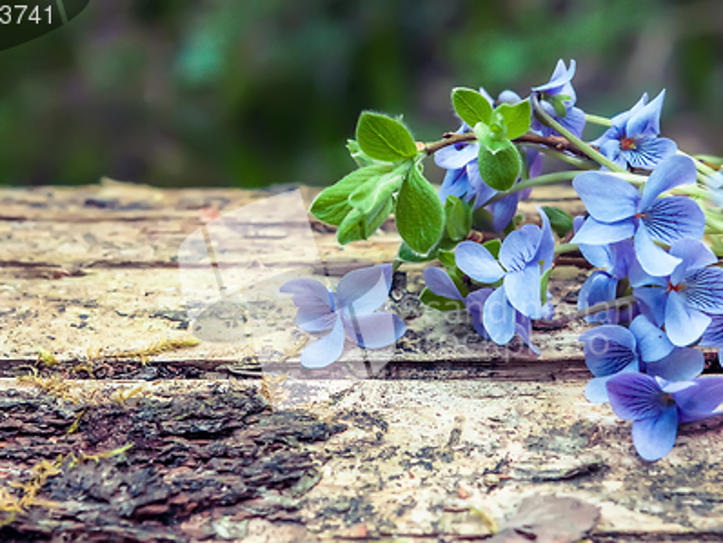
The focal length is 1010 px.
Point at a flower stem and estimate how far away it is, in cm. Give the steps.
Position in the image: (574, 138)
Edge pixels: (533, 106), (625, 171)
Span in pixels = √((625 − 533)² + (171 − 106)²) = 113 px
Physical span ≈ 2.1 cm
Distance = focal length × physical span / span in pixels = 1010 × 2.1 / 113 = 18.8 cm
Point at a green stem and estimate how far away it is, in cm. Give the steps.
Position in the image: (536, 182)
Edge pixels: (485, 202), (582, 171)
Span in pixels = √((582 − 485)² + (202 − 171)²) = 102 px
Physical span ≈ 2.0 cm
Distance = focal length × physical span / span in pixels = 1010 × 2.0 / 102 = 19.8 cm
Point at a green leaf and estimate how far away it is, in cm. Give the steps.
Position in the image: (418, 213)
Edge pixels: (415, 166), (424, 253)
Span in pixels = √((424 − 415)² + (253 − 166)²) = 87 px
Physical span ≈ 1.5 cm
Distance = focal length × physical span / span in pixels = 1010 × 1.5 / 87 = 17.4 cm
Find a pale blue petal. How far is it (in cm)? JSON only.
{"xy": [705, 393], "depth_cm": 16.6}
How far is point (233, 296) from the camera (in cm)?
22.0
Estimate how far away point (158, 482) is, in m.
0.163
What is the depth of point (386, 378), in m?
0.192
